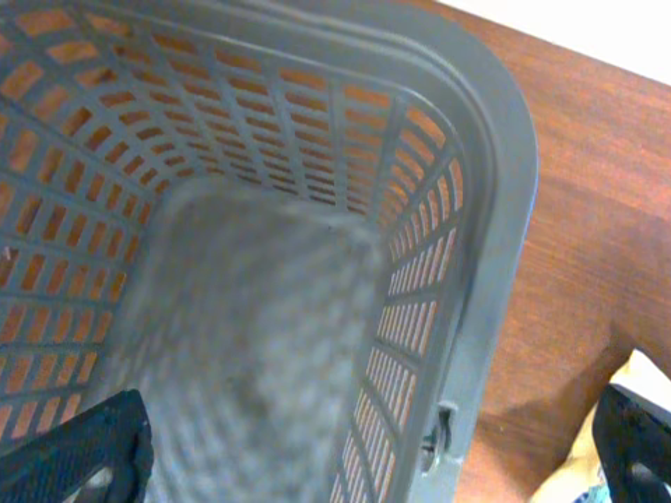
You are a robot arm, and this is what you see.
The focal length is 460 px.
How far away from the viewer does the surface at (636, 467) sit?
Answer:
Close to 0.076 m.
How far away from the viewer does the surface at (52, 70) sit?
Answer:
Close to 0.288 m.
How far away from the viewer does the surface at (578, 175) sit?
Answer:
Close to 0.461 m.
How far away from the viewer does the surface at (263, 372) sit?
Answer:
Close to 0.421 m.
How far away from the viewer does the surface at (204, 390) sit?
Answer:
Close to 0.423 m.
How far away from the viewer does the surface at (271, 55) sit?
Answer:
Close to 0.222 m.
